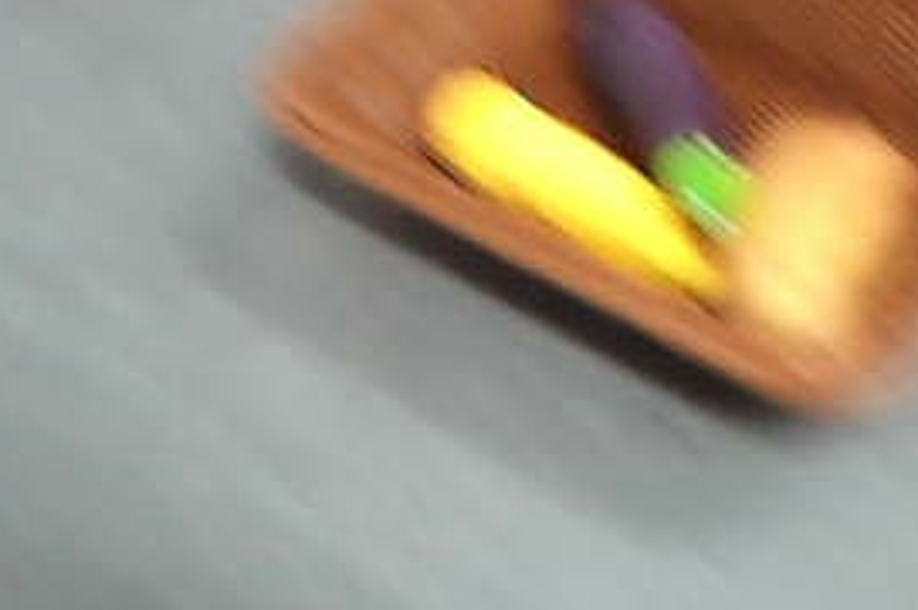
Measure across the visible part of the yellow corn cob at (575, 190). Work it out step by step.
Actual size ~ 3.8 cm
Endpoints: (553, 226), (604, 146)
Size in pixels = sqrt((604 - 553)**2 + (226 - 146)**2) = 95 px
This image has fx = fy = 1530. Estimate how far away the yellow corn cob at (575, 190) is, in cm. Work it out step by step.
Distance = focal length * actual size / size in pixels = 1530 * 3.8 / 95 = 61.2 cm
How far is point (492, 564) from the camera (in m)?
0.542
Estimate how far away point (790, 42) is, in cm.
63.9
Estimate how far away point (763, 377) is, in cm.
51.2
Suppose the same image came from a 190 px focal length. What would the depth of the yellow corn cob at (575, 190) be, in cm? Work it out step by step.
Distance = focal length * actual size / size in pixels = 190 * 3.8 / 95 = 7.6 cm
